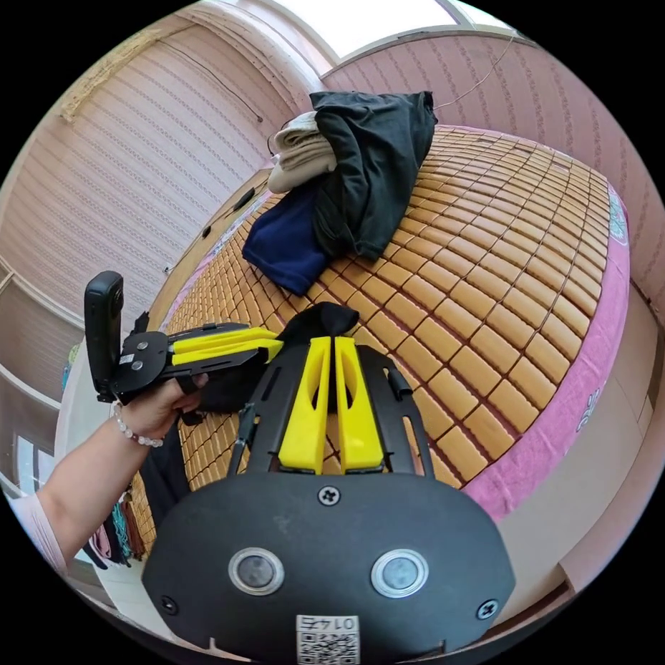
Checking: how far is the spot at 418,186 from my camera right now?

approx. 29.8 centimeters

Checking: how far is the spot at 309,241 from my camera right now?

approx. 33.0 centimeters

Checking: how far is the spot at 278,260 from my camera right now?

approx. 34.9 centimeters

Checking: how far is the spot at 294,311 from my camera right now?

approx. 32.4 centimeters

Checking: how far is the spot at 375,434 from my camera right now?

approx. 6.6 centimeters

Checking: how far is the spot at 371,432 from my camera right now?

approx. 6.6 centimeters

